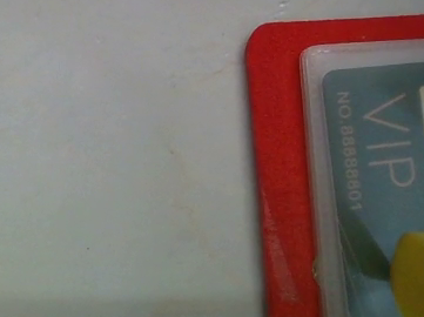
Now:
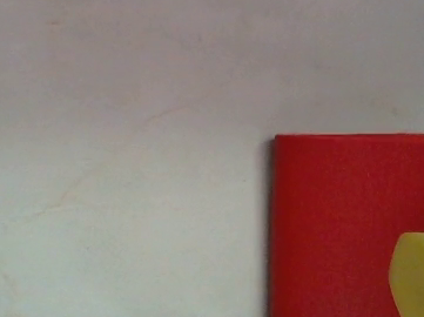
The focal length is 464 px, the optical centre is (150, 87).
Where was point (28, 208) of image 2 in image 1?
[200, 62]
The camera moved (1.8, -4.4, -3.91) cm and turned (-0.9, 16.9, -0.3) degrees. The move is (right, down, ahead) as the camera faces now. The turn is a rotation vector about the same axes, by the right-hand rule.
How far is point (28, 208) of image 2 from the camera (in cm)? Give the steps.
In image 1: (200, 62)
Lens distortion: small
With the camera's turn undone = (200, 62) rotated by (0.9, -16.9, 0.3) degrees = (62, 54)
Shift in y = 54 - 208 = -154 px
Pixels from centre = 54 - 87 = -33 px
Depth = (focal length * move down - pixels from centre * move ahead) / shift = (464 * (-4.4) - (-33) * (-3.91)) / (-154) = (-2041.6 - 129.03) / (-154) = -2170.63 / (-154) = 14.1 cm
